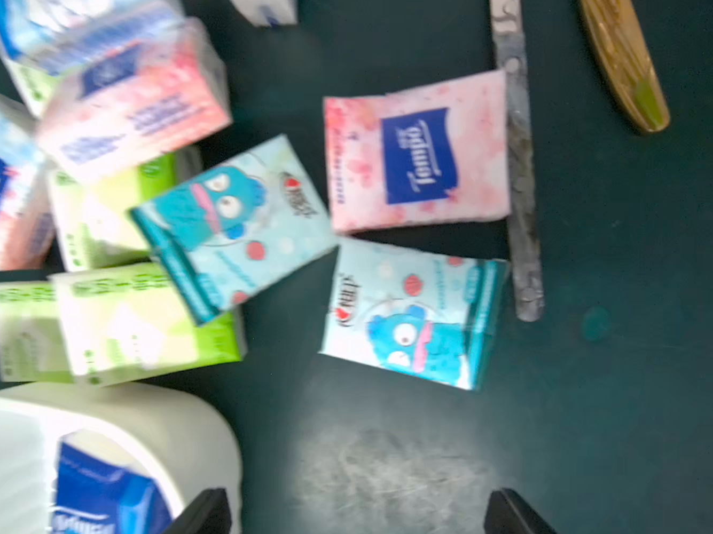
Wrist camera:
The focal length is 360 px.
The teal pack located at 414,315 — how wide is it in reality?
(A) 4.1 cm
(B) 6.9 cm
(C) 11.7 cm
B
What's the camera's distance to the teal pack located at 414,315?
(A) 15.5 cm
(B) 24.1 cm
A
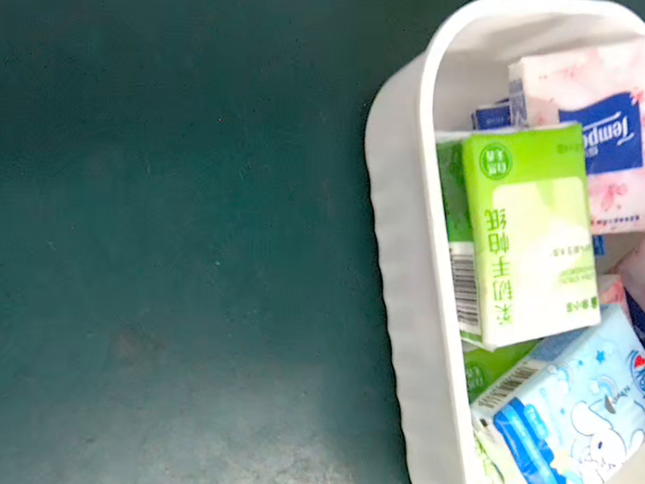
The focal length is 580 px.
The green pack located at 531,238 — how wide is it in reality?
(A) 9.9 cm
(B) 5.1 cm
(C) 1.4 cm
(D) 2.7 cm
B
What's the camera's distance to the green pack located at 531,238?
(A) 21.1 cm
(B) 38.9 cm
A
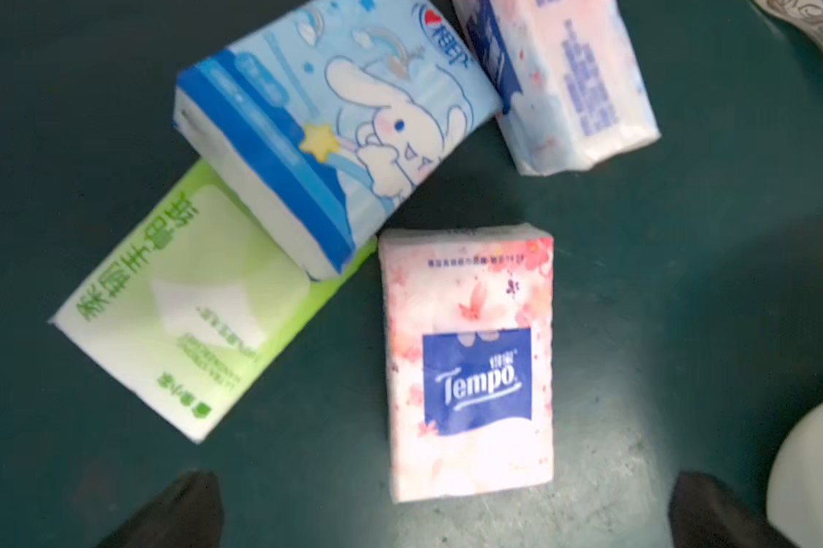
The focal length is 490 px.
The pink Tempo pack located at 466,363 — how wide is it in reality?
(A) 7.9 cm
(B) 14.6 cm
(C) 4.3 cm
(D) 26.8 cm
C
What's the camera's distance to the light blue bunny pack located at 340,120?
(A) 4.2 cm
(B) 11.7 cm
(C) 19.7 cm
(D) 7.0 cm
B
